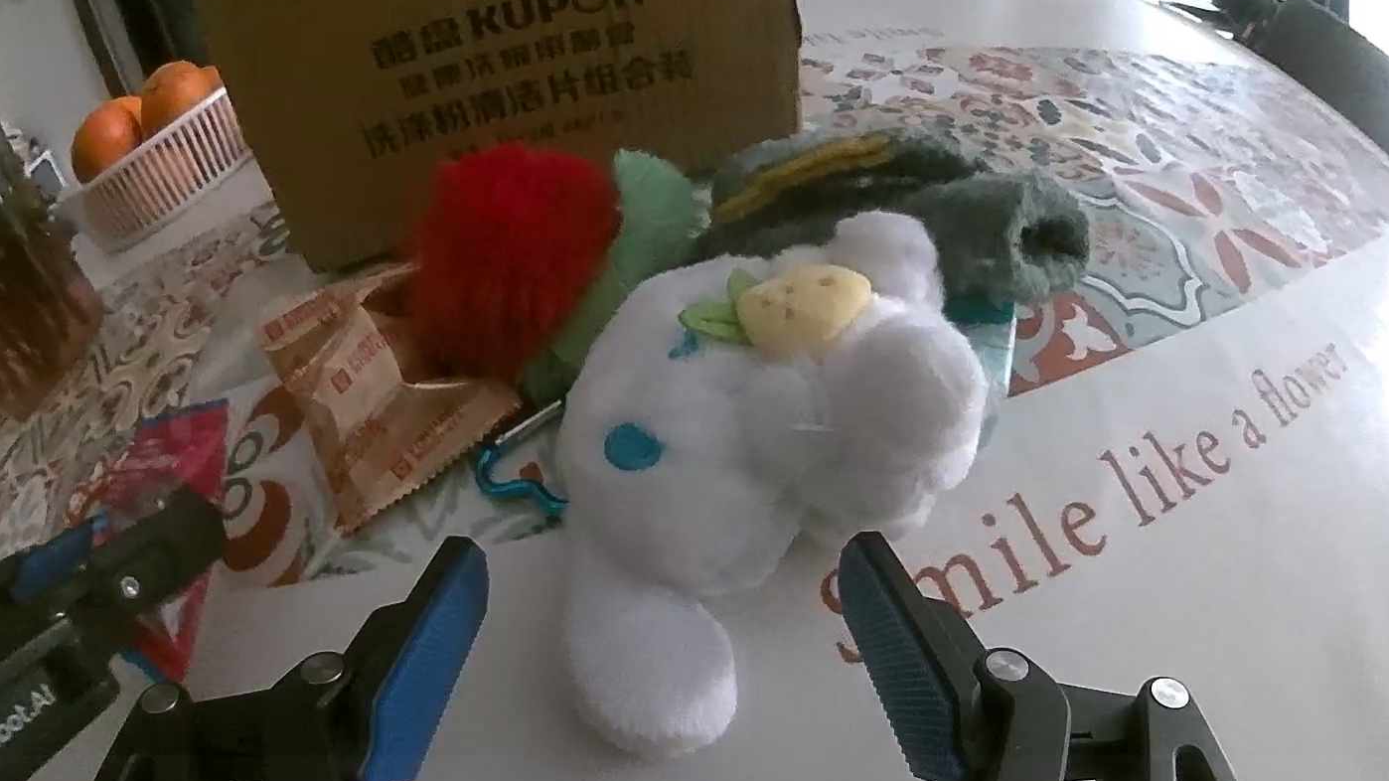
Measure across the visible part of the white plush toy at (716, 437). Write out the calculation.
Actual size ≈ 6.5 cm
Opposite edges: (602, 331), (823, 537)
Apparent size = sqrt((823 - 602)^2 + (537 - 331)^2) = 302 px
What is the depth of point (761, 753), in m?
0.114
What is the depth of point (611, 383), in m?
0.125
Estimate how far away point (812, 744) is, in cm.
11.3
